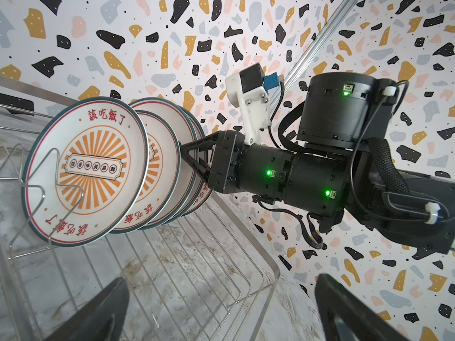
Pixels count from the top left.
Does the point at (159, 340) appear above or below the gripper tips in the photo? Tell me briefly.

The point at (159, 340) appears below the gripper tips in the photo.

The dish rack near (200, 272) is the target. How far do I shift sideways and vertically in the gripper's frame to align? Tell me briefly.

Move 0.036 meters left and 0.226 meters down.

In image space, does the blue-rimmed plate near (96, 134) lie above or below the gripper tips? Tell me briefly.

In the picture, the blue-rimmed plate near (96, 134) is above the gripper tips.

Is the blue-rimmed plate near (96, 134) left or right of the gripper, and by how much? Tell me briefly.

Looks like 0.166 meters left.

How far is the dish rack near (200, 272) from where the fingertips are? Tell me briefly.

0.299 meters, roughly.

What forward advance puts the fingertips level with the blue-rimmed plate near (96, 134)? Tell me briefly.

Close to 0.198 meters.

